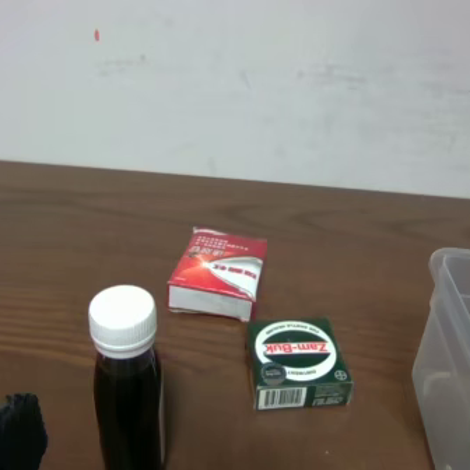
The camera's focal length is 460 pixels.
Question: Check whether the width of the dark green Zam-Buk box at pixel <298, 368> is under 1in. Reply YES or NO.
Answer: NO

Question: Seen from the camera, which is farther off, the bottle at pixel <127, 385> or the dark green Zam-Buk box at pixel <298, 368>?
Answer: the dark green Zam-Buk box

